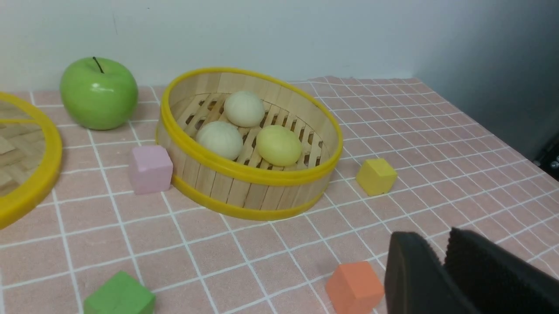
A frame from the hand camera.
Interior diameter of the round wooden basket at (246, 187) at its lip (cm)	21 centimeters
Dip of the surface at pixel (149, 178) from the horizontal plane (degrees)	89 deg
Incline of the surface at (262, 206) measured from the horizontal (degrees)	88 deg
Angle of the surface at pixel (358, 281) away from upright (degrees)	89 deg
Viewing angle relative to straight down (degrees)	55 deg
